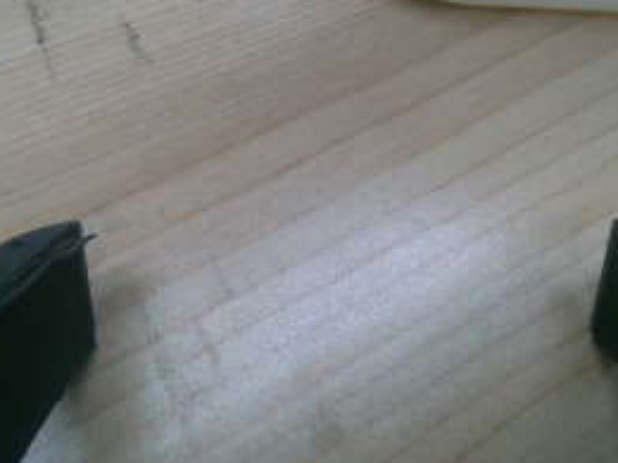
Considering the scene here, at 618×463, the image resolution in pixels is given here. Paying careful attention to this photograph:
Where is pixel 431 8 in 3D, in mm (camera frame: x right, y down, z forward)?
(32, -58, 133)

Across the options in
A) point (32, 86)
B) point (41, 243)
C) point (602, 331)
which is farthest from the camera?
point (32, 86)

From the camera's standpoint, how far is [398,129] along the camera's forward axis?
0.12 metres

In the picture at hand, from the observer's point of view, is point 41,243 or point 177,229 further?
point 177,229

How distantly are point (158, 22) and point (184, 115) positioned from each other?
3.1cm

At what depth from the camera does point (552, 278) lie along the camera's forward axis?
103 millimetres

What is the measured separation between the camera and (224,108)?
118 mm

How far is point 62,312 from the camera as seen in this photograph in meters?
0.07

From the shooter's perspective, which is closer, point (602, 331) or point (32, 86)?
point (602, 331)

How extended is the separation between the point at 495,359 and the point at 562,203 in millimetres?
38

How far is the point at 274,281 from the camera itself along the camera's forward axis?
10.1cm

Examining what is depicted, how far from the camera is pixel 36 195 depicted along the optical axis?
0.11 metres

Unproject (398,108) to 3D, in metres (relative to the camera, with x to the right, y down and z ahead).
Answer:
(0.021, -0.029, 0.119)

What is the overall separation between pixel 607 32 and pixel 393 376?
10.4cm

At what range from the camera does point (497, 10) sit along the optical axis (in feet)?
0.44

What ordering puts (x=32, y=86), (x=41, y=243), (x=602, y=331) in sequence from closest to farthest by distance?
(x=41, y=243) → (x=602, y=331) → (x=32, y=86)

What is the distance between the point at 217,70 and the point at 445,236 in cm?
6.6

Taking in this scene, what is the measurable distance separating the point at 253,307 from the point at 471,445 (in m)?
0.04

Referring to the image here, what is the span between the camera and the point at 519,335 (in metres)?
0.10

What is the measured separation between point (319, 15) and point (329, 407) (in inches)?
3.73

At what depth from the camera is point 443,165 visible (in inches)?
4.46

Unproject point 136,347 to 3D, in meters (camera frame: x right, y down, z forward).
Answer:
(-0.032, 0.022, 0.095)

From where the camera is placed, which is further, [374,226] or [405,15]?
[405,15]
